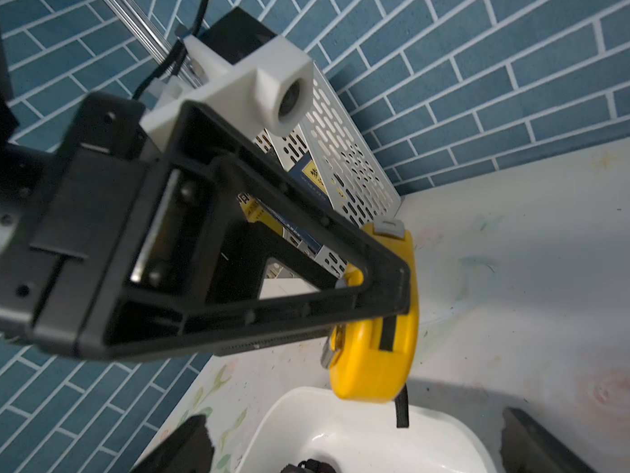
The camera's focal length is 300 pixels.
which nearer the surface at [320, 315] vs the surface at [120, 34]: the surface at [320, 315]
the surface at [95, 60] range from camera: 26.9 in
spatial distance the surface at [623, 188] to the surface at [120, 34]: 36.0 in
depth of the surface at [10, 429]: 21.8 in
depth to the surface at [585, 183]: 13.0 in
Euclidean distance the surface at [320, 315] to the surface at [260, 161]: 1.8 in
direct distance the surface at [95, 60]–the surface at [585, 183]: 34.6 in
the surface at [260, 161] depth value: 3.6 in
